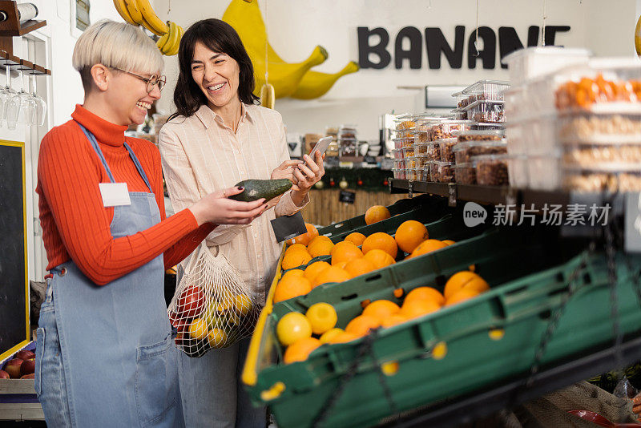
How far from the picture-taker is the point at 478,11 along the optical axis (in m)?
7.24

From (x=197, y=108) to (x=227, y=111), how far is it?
0.40 ft

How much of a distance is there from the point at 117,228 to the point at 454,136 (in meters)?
1.12

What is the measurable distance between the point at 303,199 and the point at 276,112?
16.5 inches

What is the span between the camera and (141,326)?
5.02 feet

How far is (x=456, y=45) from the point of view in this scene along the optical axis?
7215 millimetres

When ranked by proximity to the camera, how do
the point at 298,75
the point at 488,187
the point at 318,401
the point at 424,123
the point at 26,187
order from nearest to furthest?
1. the point at 318,401
2. the point at 488,187
3. the point at 424,123
4. the point at 26,187
5. the point at 298,75

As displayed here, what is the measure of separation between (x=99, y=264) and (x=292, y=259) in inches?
27.4

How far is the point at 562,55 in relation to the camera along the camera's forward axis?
3.39ft

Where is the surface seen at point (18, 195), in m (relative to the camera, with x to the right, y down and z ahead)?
(-1.99, -0.12, 3.50)

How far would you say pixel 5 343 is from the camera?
3.29 m

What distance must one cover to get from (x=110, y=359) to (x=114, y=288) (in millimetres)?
195

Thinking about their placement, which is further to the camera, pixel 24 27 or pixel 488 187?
pixel 24 27

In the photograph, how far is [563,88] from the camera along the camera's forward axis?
0.93m

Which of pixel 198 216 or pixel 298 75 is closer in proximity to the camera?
pixel 198 216

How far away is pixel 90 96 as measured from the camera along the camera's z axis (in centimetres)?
144

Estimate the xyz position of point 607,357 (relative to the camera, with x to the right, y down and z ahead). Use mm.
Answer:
(494, 246, 912)

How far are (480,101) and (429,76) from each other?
18.5 ft

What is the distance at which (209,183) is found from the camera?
2018 millimetres

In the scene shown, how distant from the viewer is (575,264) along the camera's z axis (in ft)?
2.93

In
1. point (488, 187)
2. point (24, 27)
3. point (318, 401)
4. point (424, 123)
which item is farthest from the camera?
point (24, 27)

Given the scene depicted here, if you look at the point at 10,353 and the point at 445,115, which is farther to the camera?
the point at 10,353

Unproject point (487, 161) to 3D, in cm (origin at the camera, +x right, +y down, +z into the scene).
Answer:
(41, -13, 129)
